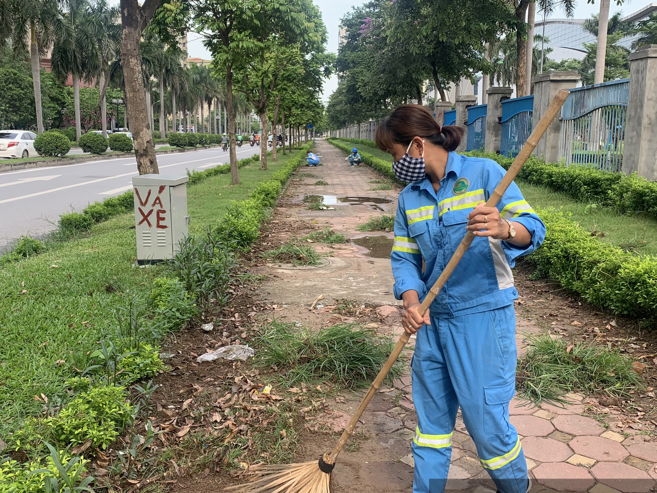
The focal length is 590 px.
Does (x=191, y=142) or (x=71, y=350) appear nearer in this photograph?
(x=71, y=350)

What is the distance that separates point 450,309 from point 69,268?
4.59 meters

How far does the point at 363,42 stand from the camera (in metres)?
28.9

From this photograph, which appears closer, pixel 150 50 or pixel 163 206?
pixel 163 206

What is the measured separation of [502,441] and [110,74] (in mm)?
46134

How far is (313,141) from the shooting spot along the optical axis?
7222cm

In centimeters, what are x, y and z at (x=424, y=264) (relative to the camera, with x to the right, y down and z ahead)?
(38, 7, 235)

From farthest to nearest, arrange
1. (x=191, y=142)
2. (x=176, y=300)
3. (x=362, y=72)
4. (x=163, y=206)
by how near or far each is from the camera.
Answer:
1. (x=191, y=142)
2. (x=362, y=72)
3. (x=163, y=206)
4. (x=176, y=300)

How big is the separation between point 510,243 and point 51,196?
41.4 feet

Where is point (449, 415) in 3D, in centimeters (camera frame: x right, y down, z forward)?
(46, 64, 225)

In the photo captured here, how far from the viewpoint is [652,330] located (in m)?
4.18

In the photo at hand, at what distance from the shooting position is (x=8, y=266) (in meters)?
5.90

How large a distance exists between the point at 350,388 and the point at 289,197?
10921mm

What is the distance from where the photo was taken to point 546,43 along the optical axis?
6647cm

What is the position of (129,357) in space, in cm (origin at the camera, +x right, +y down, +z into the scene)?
(-112, 62, 327)

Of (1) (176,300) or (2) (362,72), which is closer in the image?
(1) (176,300)

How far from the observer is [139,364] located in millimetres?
3270

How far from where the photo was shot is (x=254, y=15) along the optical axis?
13170 mm

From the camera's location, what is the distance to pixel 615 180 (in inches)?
340

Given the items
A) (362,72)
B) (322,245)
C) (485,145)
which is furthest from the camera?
(362,72)

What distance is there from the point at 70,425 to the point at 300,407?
129 centimetres

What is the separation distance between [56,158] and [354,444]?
2481 centimetres

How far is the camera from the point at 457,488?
2643 mm
